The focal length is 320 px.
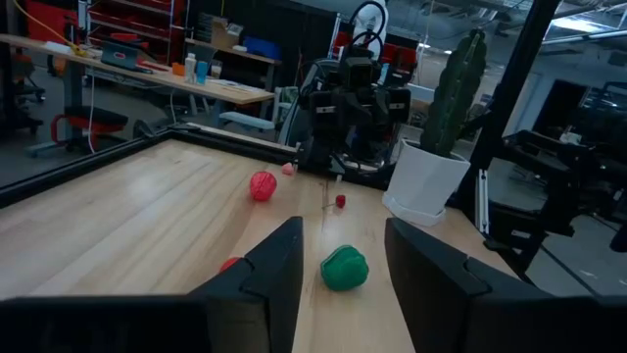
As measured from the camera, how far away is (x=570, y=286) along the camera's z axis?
2483mm

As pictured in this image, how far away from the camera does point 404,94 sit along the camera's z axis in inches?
23.43

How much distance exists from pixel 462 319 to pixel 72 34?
337.0 cm

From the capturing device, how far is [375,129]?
607 mm

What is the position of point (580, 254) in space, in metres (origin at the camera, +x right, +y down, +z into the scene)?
(2.705, 0.766, 3.203)

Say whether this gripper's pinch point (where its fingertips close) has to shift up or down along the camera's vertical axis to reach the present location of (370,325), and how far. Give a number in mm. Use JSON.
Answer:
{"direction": "down", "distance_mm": 137}

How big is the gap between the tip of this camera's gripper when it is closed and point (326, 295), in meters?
0.281

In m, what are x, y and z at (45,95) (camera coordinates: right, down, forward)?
(-2.939, -0.911, 3.410)

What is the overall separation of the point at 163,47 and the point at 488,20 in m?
4.937

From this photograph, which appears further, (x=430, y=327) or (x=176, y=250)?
(x=176, y=250)

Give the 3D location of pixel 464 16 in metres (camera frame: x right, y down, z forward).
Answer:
(2.235, -2.445, 4.708)

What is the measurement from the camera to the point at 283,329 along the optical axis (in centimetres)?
7.4

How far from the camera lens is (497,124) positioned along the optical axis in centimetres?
70.6

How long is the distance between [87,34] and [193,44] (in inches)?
87.05

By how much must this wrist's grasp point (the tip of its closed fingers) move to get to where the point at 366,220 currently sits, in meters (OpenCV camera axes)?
(0.086, 0.057, 0.486)

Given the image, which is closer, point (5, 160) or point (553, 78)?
point (5, 160)

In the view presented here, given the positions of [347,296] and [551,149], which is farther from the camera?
[551,149]

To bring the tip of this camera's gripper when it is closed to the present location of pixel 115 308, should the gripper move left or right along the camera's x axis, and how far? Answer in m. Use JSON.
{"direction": "left", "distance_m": 0.032}

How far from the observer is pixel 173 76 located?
231.3 cm

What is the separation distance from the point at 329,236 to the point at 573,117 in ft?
19.592

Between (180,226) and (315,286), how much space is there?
0.661 feet

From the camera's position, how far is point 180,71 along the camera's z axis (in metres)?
2.445

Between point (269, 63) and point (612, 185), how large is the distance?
14.909 ft

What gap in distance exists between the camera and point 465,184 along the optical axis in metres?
0.771

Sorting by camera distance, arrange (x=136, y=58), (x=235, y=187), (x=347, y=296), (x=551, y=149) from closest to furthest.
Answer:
(x=347, y=296), (x=235, y=187), (x=551, y=149), (x=136, y=58)

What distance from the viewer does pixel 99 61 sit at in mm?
2156

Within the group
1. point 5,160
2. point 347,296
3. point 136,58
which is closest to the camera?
point 347,296
